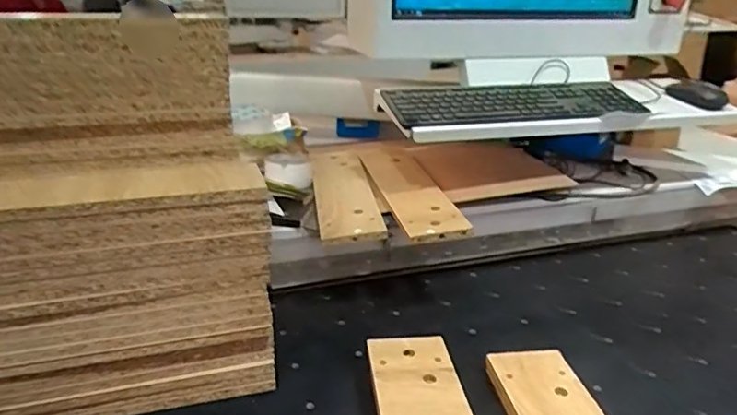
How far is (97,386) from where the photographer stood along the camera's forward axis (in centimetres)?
57.8

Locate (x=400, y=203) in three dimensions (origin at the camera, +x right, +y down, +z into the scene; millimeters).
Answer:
(47, -6, 836)

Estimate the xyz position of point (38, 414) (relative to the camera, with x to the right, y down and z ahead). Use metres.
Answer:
(-0.328, 0.206, 0.566)

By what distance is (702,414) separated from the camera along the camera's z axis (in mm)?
629

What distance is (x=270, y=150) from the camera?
94.3 cm

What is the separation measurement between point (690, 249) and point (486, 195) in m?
0.416

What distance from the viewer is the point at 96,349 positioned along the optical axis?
1.856 ft

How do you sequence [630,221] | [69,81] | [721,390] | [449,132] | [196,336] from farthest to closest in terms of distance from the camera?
[630,221], [449,132], [721,390], [196,336], [69,81]

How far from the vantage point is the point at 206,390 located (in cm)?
62.2

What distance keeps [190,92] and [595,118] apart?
0.598 metres

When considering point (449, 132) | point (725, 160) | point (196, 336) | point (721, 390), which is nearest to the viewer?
point (196, 336)

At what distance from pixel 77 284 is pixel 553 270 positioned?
2.263ft

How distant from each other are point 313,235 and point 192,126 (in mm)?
263

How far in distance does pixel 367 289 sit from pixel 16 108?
0.510 metres

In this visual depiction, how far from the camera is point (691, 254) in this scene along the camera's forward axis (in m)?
0.984

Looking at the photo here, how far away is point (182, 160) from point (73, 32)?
0.163 m

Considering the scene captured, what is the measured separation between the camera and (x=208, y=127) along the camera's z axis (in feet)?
1.992

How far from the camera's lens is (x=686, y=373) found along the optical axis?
695mm

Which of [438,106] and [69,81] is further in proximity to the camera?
[438,106]

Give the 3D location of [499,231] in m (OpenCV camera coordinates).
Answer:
(0.209, 0.039, 0.905)

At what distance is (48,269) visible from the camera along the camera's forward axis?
52.5cm

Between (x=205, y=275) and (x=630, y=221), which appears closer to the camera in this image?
(x=205, y=275)
